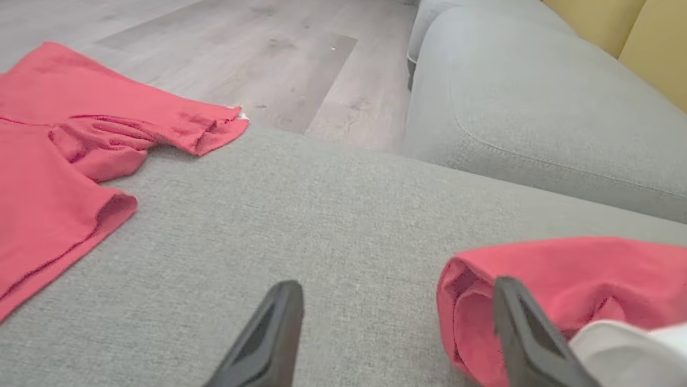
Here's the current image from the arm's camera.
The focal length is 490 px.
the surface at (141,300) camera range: 24.3 cm
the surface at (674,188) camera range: 63.3 cm
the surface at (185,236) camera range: 29.1 cm
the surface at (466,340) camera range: 21.3 cm
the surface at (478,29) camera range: 120.4 cm
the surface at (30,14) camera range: 180.8 cm
